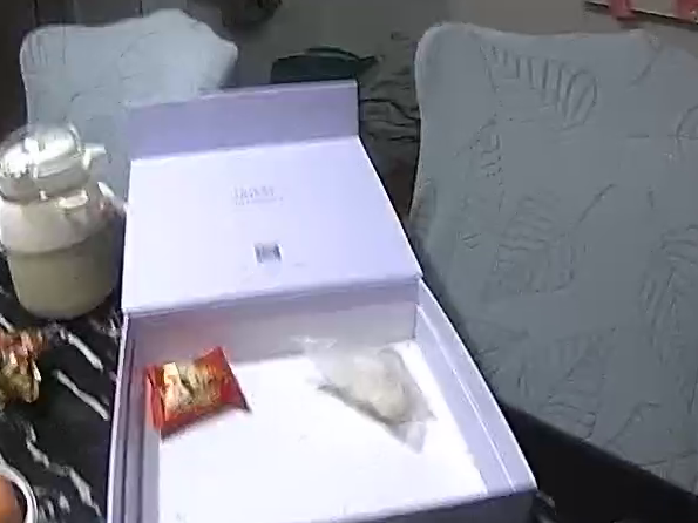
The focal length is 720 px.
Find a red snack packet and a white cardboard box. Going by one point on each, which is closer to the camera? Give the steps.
Red snack packet: at (190, 391), depth ≈ 48.2 cm
White cardboard box: at (269, 243), depth ≈ 56.3 cm
Compare the depths: 48.2 < 56.3
Closer to the camera: red snack packet
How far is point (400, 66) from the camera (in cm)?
219.2
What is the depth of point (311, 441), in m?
0.469
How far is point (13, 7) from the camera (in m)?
2.984
